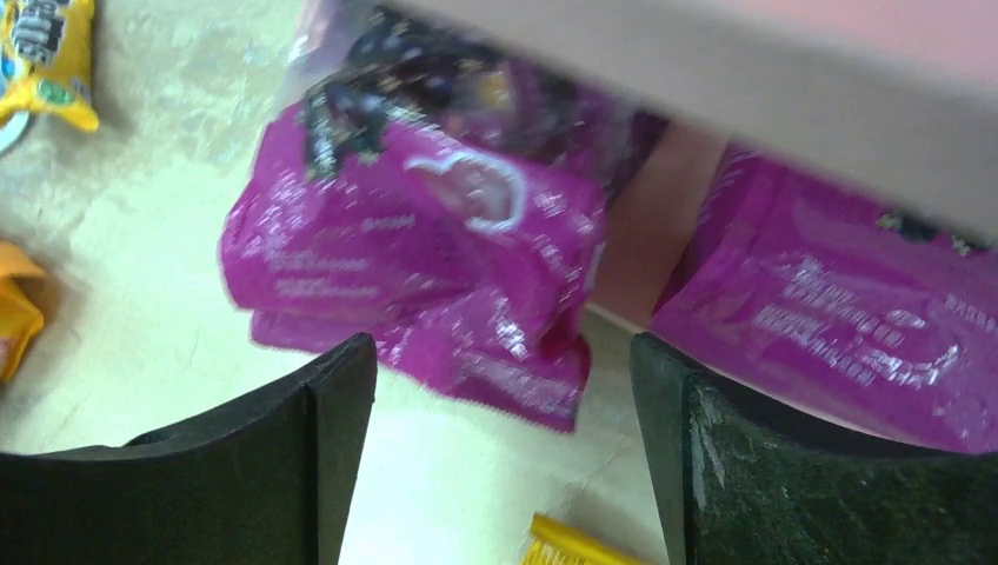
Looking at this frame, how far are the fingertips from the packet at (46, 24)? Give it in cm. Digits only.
33.9
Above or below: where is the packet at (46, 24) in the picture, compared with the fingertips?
above
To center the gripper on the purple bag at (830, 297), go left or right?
right
